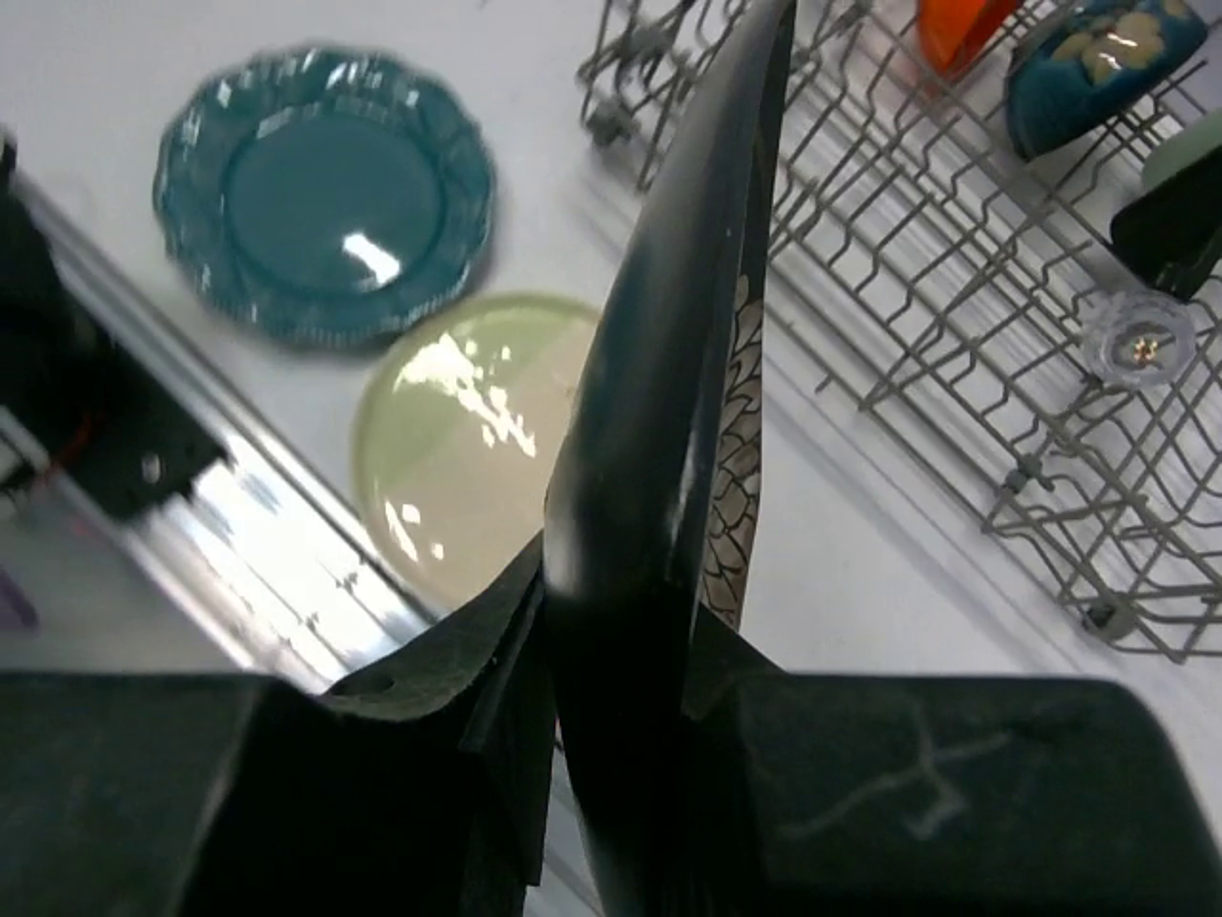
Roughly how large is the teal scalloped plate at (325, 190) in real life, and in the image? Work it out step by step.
Actual span ≈ 20.2 cm
Edges: (157, 168), (491, 222)
Span in the image = √((491 − 157)² + (222 − 168)²) = 338 px
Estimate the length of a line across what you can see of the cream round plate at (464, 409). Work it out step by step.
Actual span ≈ 18.9 cm
Edges: (416, 586), (496, 295)
Span in the image = √((496 − 416)² + (586 − 295)²) = 302 px
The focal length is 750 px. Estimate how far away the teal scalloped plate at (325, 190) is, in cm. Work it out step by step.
Depth = focal length × actual span / span in the image = 750 × 20.2 / 338 = 44.8 cm
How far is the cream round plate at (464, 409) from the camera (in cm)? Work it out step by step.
Depth = focal length × actual span / span in the image = 750 × 18.9 / 302 = 46.9 cm
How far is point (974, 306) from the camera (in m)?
0.540
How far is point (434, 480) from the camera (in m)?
0.455
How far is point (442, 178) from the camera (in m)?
0.494
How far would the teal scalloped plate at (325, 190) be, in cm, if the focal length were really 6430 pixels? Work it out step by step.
Depth = focal length × actual span / span in the image = 6430 × 20.2 / 338 = 384.3 cm
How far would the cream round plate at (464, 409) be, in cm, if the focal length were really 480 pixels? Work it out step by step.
Depth = focal length × actual span / span in the image = 480 × 18.9 / 302 = 30.0 cm
